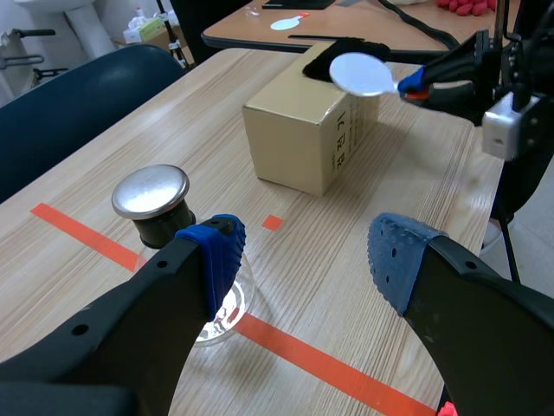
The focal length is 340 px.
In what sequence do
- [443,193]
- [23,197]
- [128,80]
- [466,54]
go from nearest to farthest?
[466,54] < [443,193] < [23,197] < [128,80]

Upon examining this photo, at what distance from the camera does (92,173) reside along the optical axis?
1.671 feet

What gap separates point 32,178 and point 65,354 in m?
0.598

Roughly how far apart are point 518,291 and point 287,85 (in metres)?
0.356

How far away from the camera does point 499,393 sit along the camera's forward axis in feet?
0.265

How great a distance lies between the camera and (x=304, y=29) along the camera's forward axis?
0.777 metres

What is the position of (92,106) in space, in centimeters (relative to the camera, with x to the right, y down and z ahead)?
(-33.9, -19.7, 60.9)

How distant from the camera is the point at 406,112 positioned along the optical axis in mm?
500

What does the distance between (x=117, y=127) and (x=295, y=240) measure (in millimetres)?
419

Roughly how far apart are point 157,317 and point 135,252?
0.333 metres

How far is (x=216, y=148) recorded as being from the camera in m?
0.505

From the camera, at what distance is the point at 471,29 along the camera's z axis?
2.147 ft

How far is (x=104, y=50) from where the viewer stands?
2127mm

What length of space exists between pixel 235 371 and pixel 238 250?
0.632 feet

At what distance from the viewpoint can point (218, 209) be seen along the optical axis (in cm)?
41.7

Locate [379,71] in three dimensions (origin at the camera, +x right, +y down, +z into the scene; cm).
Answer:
(11.1, -15.9, 37.4)

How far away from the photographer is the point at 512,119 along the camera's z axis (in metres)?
0.254

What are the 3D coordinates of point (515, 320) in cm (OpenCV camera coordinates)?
(5.2, 2.3, 7.4)

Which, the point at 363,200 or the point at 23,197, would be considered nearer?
the point at 363,200

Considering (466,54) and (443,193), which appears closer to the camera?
(466,54)

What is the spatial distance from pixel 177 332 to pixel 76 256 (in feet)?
1.216

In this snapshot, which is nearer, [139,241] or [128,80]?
[139,241]

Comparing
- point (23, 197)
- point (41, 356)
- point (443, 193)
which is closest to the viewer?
point (41, 356)
